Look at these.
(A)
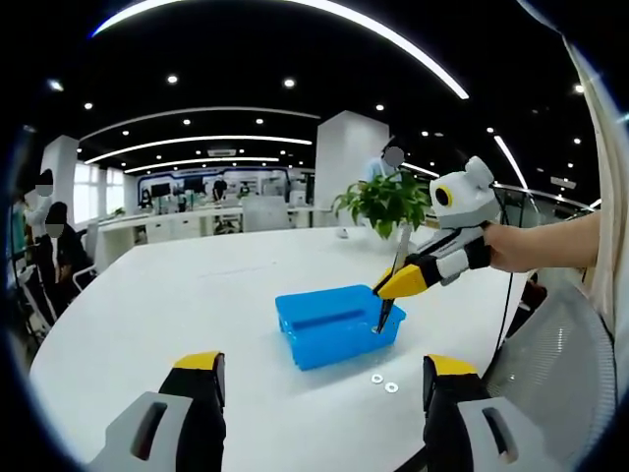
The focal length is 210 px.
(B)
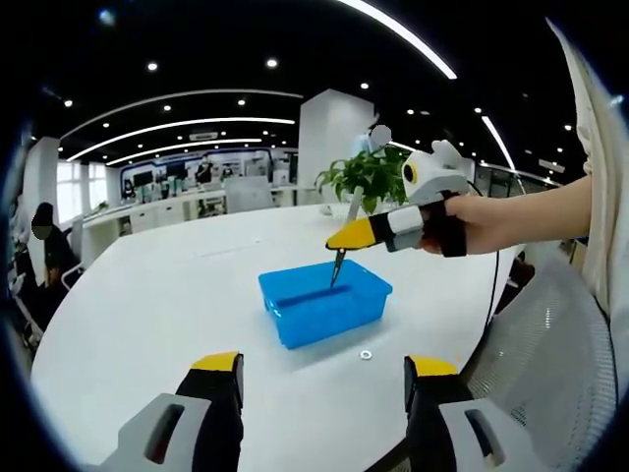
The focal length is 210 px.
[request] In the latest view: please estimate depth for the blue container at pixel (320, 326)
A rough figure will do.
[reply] Looks like 10 in.
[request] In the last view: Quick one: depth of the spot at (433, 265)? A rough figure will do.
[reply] Maybe 19 in.
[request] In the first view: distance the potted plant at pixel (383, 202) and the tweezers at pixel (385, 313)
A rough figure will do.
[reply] I get 22 in.
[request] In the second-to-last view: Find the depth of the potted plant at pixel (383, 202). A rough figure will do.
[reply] The camera is 27 in from the potted plant at pixel (383, 202).
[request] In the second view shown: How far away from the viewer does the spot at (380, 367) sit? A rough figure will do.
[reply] Somewhere near 8 in.
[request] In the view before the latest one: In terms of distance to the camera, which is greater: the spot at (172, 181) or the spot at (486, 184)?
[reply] My answer is the spot at (172, 181).
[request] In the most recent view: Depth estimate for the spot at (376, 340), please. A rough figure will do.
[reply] That's 10 in.
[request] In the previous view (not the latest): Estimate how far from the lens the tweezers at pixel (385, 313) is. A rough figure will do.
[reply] Depth: 8 in.
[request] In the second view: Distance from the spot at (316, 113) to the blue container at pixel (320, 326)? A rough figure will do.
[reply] It's about 144 in.
